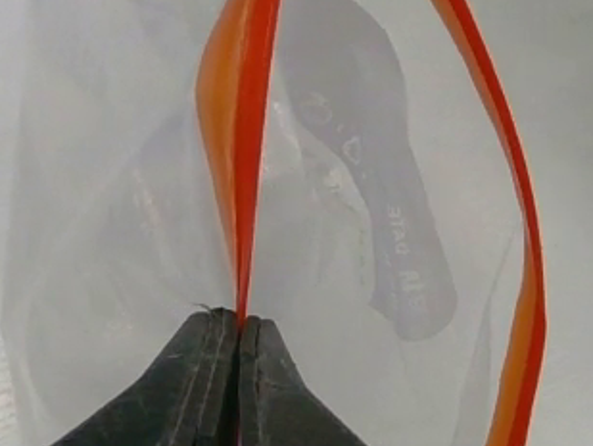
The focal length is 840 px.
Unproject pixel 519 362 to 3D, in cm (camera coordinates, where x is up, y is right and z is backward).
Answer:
(-7.0, 11.1, -42.1)

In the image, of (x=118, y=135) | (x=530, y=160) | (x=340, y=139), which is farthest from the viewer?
(x=530, y=160)

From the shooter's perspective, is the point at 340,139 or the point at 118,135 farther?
the point at 340,139

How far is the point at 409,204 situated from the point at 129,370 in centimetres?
16.5

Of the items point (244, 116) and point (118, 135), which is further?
point (118, 135)

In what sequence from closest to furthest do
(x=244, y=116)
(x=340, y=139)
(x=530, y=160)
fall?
(x=244, y=116), (x=340, y=139), (x=530, y=160)

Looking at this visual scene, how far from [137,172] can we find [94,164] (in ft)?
0.067

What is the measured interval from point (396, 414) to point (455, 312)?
62 mm

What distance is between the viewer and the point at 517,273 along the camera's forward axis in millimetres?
437

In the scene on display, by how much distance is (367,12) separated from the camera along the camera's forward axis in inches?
18.17

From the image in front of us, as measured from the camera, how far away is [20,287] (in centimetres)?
36.4

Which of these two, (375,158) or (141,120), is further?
(375,158)

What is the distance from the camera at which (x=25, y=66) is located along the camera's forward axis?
1.304 ft

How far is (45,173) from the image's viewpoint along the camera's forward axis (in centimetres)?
38.2

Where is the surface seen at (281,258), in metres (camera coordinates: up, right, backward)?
(-0.017, -0.008, -0.394)

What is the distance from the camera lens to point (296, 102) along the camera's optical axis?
428 mm

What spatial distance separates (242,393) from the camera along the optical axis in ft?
0.347

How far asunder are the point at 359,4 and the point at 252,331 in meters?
0.357

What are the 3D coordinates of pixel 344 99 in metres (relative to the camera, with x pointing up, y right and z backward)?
(0.064, 0.024, -0.437)

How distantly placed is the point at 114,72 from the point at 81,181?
60 millimetres

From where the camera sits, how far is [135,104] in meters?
0.398

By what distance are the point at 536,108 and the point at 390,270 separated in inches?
5.49

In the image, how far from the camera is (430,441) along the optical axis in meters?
0.394
